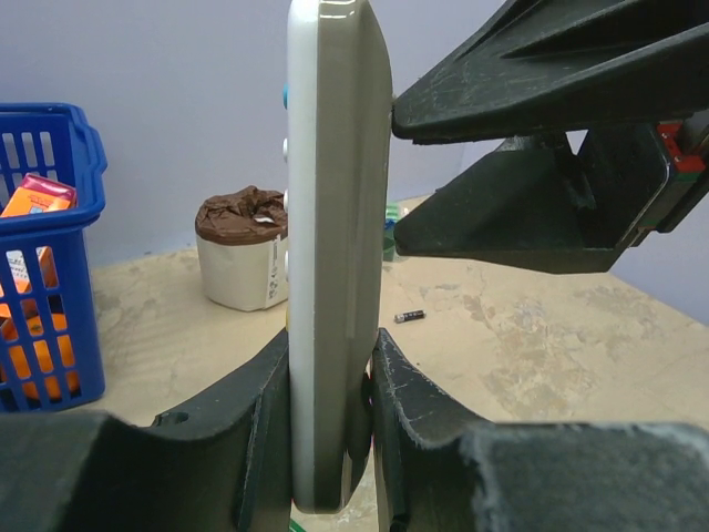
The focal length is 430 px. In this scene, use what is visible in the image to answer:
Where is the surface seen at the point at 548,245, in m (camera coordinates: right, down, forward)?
(0.067, -0.009, 0.154)

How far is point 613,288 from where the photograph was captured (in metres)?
0.685

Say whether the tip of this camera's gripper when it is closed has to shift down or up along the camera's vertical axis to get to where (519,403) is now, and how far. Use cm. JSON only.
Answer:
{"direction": "down", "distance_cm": 12.0}

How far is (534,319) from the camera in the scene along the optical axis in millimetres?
590

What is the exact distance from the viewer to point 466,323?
0.565 m

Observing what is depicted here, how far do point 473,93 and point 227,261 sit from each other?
42.3cm

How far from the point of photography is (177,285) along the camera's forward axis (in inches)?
22.09

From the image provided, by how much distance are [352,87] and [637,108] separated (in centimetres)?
6.9

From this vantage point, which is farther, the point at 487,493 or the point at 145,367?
the point at 145,367

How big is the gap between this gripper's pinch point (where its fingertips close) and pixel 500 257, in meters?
0.066

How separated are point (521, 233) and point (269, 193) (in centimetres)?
41.3

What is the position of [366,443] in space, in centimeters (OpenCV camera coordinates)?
(0.1, 4.8, 11.8)

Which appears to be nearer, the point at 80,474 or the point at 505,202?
the point at 80,474

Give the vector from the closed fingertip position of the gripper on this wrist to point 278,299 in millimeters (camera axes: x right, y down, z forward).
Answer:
(-96, 14, 395)

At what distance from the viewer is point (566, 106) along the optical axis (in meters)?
0.102

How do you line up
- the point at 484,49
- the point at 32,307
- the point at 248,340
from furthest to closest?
the point at 248,340 → the point at 32,307 → the point at 484,49

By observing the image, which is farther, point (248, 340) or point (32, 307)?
point (248, 340)

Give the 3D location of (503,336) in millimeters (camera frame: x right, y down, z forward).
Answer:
(182, 86, 552)

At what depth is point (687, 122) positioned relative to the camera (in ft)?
0.403

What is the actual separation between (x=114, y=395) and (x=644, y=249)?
77.5 centimetres

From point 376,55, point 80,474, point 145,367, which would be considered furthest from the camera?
point 145,367

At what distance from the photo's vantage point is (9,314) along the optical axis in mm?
323

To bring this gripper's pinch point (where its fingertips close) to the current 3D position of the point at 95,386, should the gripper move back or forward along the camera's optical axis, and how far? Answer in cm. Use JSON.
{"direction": "forward", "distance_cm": 24.3}

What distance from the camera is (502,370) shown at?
500 millimetres

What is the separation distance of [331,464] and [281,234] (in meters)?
0.405

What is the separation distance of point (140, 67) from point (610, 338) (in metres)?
0.696

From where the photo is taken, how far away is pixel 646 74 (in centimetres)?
9.5
